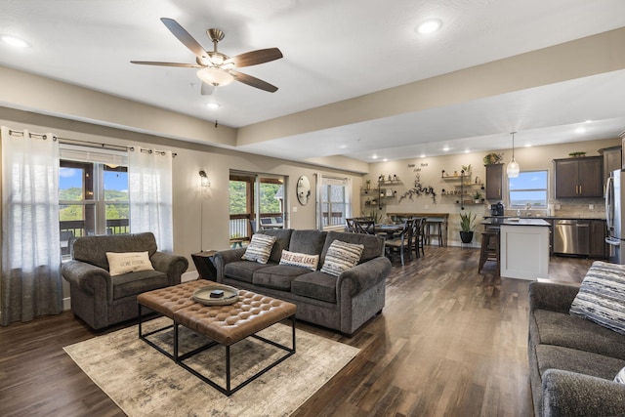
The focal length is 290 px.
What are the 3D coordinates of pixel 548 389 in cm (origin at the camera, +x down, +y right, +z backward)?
(66, 86, -105)

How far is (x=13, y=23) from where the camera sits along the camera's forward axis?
2.25 meters

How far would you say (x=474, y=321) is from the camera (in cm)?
313

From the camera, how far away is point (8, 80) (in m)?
2.99

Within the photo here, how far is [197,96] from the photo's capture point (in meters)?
3.78

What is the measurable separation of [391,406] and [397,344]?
0.86m

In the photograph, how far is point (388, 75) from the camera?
10.5 ft

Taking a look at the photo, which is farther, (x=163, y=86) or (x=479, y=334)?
(x=163, y=86)

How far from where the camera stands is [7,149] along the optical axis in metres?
3.12

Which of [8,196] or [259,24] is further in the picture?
[8,196]

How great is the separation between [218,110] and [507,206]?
7.56 metres

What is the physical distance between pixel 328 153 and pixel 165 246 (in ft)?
11.9

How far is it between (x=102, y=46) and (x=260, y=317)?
278 cm

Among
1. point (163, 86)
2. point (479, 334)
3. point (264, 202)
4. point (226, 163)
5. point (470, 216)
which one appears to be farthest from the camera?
point (470, 216)

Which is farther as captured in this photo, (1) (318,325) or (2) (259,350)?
(1) (318,325)

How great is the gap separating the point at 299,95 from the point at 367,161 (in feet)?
20.3

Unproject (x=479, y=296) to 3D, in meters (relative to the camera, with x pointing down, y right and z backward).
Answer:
(1.21, 2.31, -3.94)

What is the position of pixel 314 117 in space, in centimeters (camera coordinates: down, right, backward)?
(-137, 4, -429)

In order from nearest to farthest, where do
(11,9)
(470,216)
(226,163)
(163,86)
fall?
(11,9) → (163,86) → (226,163) → (470,216)

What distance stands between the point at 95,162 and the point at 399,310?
4503mm

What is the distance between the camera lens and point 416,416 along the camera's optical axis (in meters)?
1.76

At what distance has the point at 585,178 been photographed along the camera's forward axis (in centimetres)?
650

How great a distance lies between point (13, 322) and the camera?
3160 millimetres
